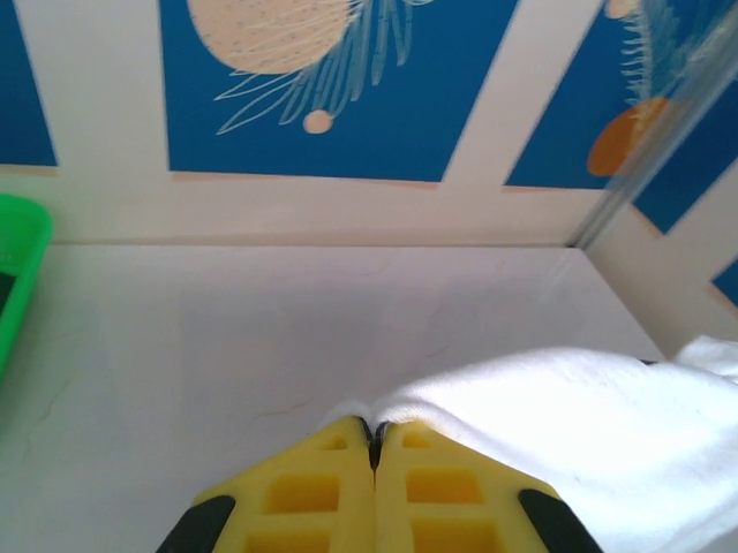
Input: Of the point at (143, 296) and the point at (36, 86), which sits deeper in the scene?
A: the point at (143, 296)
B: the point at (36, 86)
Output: A
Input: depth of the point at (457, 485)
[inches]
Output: 3in
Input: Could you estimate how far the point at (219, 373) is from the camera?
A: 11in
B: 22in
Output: B
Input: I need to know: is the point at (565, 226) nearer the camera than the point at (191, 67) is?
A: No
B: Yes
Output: A
